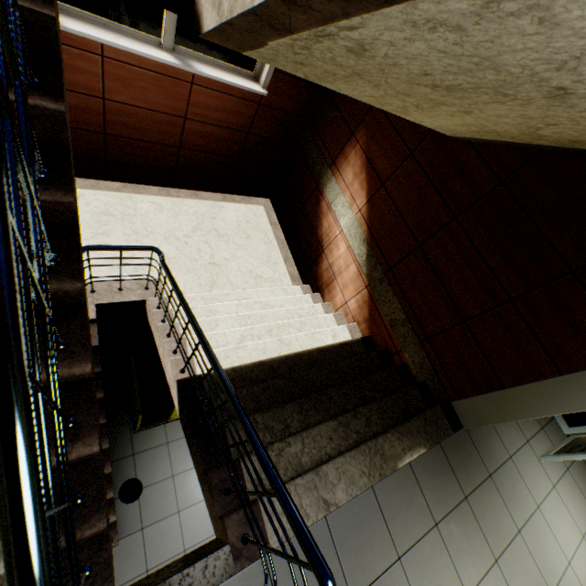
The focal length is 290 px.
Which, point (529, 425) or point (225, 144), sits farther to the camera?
point (225, 144)

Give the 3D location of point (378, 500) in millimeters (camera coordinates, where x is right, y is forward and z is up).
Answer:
(699, 2393, -1693)

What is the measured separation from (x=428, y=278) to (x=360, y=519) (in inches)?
98.9

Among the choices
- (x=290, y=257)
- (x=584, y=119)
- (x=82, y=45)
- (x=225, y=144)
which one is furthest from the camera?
(x=290, y=257)

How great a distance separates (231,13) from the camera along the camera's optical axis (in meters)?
1.22

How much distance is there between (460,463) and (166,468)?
4250 mm

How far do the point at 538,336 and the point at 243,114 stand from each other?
15.5 feet

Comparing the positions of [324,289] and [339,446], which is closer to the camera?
[339,446]

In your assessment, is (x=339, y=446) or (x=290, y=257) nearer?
(x=339, y=446)

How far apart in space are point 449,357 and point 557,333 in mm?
1026

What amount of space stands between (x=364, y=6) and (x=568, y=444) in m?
5.20

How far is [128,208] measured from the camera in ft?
15.4

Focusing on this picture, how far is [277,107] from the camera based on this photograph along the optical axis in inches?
181

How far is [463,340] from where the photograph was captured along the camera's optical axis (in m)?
3.18

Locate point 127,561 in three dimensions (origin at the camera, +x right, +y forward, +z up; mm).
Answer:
(-2261, 4008, -3676)

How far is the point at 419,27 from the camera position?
3.08ft

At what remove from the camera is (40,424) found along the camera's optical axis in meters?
0.77

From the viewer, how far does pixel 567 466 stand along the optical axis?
3.73 m

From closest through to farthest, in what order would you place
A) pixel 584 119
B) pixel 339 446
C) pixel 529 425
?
pixel 584 119 < pixel 339 446 < pixel 529 425

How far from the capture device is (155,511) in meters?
4.39

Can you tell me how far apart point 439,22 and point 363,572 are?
3.05m

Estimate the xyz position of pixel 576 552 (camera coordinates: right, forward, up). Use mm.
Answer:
(2990, 3092, -2739)

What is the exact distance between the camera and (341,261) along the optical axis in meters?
4.66
